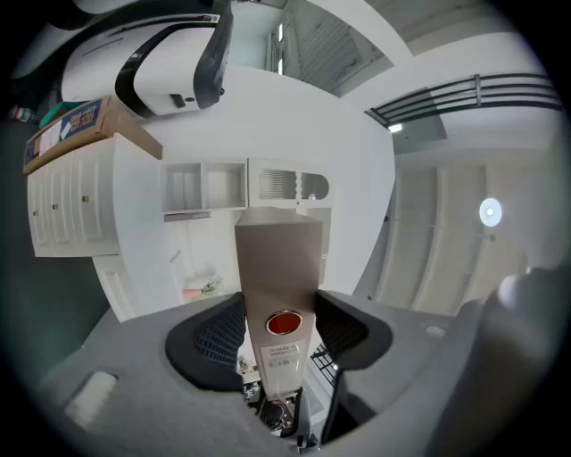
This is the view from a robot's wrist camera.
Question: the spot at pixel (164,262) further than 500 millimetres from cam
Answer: yes

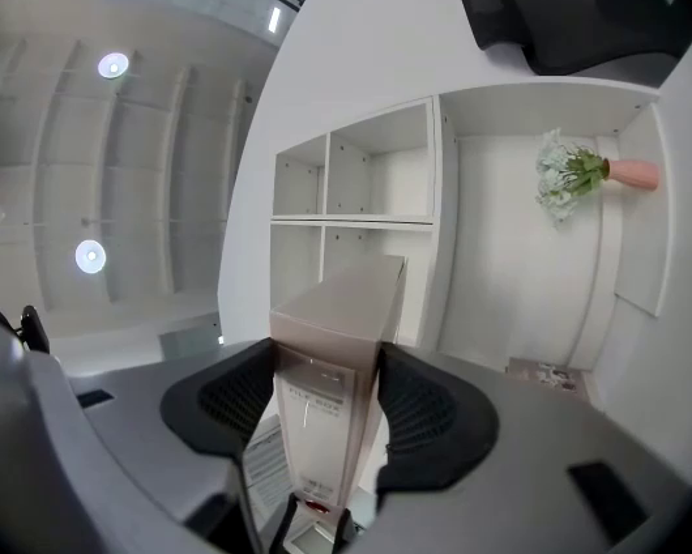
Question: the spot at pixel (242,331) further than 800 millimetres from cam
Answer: yes

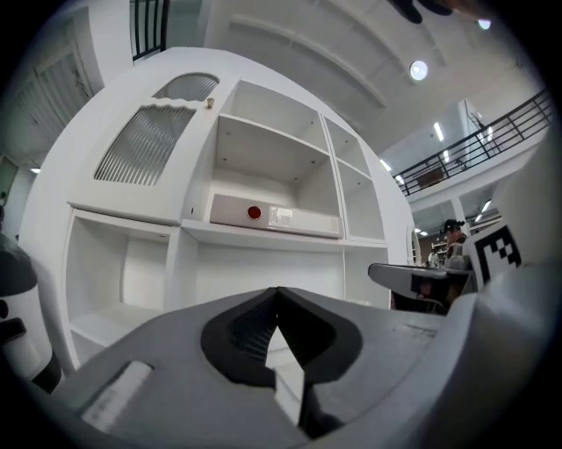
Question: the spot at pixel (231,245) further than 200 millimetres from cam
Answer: yes

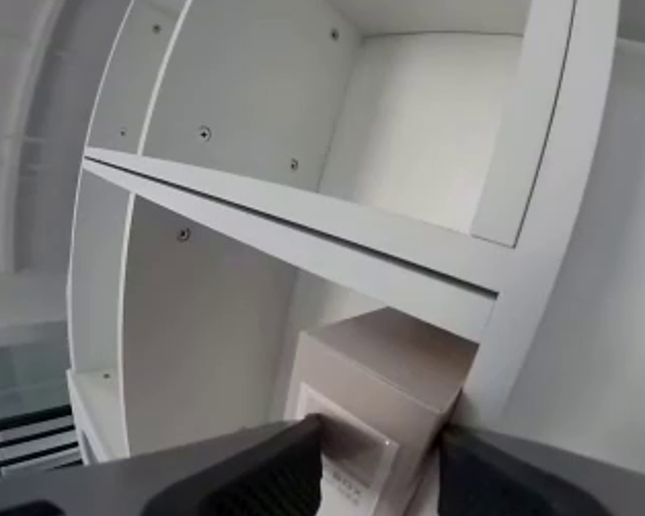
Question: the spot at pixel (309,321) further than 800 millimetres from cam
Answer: no

